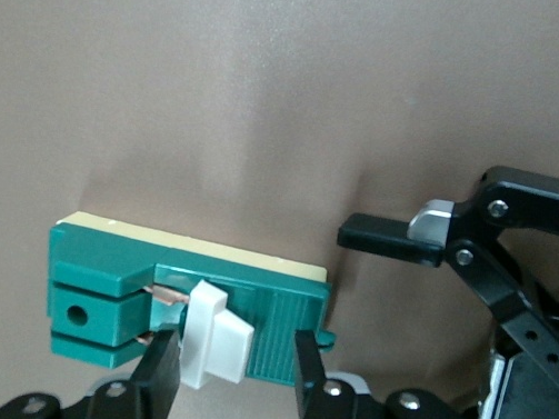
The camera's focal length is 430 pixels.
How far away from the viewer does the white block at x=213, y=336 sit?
about 0.157 m
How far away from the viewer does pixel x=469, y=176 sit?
about 0.167 m
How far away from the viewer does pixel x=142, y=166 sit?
about 0.185 m
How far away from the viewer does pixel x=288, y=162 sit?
about 0.175 m
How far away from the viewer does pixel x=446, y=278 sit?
about 0.180 m
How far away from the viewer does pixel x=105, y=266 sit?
about 0.156 m
